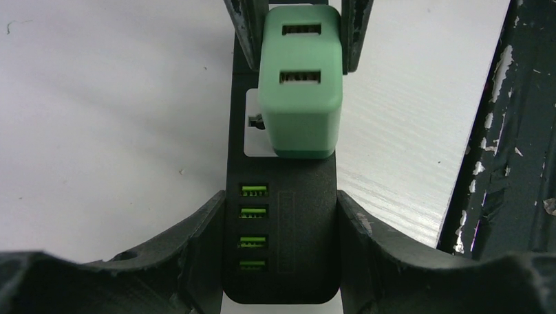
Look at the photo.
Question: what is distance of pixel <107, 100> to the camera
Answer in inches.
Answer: 7.5

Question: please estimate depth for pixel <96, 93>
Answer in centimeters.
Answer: 19.1

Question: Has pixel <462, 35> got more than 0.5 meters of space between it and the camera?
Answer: no

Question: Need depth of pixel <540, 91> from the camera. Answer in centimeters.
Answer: 18.9

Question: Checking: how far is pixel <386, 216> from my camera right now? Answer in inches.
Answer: 6.6

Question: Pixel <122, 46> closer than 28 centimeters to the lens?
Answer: yes

